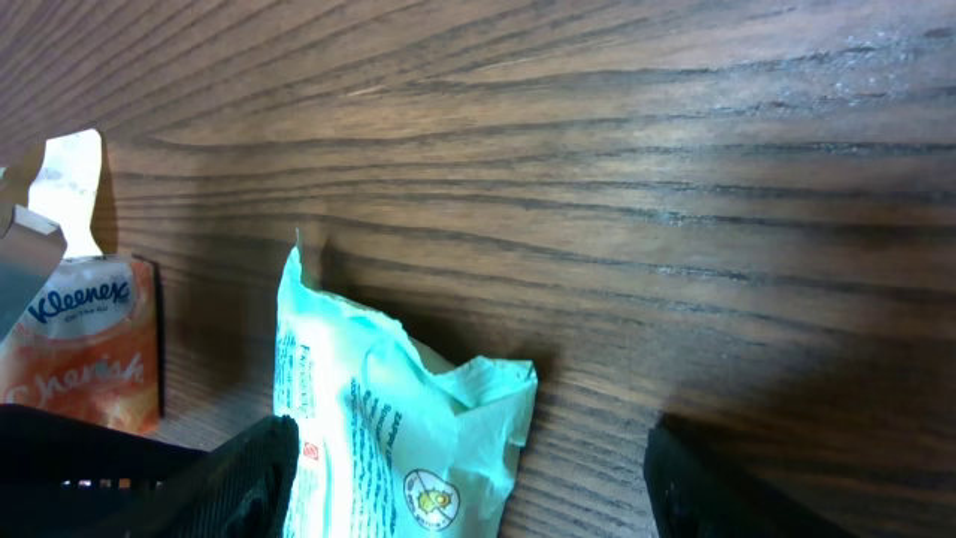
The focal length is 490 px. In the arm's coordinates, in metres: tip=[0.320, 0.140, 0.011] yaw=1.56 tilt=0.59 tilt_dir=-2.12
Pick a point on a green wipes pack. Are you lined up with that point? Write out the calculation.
Green wipes pack: at (413, 423)
Where the gripper would land: (494, 426)
Gap right in the picture ≈ -0.017 m
Gap up in the picture ≈ -0.001 m
Picture right, in the arm's axes = (cos(yaw), sin(yaw)) = (cos(1.56), sin(1.56)) = (0.011, 1.000)
Picture up, in the arm's axes = (-sin(yaw), cos(yaw)) = (-1.000, 0.011)
Move = gap right × picture right + gap up × picture up = -0.017 × (0.011, 1.000) + (-0.001) × (-1.000, 0.011) = (0.001, -0.017) m
Target = tip + move = (0.320, 0.140) + (0.001, -0.017) = (0.321, 0.123) m
Length of the move = √(0.001² + (-0.017)²) = 0.017 m
Lined up (within 0.02 m)? 0.017 < 0.02, so yes
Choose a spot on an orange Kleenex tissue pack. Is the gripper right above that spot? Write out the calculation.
Orange Kleenex tissue pack: at (81, 342)
Where the gripper would land: (494, 426)
Gap right in the picture ≈ -0.165 m
Gap up in the picture ≈ -0.005 m, after correcting for the viewing angle (in raw pixels, the point is above the landing spot)
Picture right, in the arm's axes = (cos(yaw), sin(yaw)) = (cos(1.56), sin(1.56)) = (0.011, 1.000)
Picture up, in the arm's axes = (-sin(yaw), cos(yaw)) = (-1.000, 0.011)
Move = gap right × picture right + gap up × picture up = -0.165 × (0.011, 1.000) + (-0.005) × (-1.000, 0.011) = (0.003, -0.165) m
Target = tip + move = (0.320, 0.140) + (0.003, -0.165) = (0.323, -0.025) m
Length of the move = √(0.003² + (-0.165)²) = 0.165 m
Lined up (within 0.02 m)? 0.165 ≥ 0.02, so no
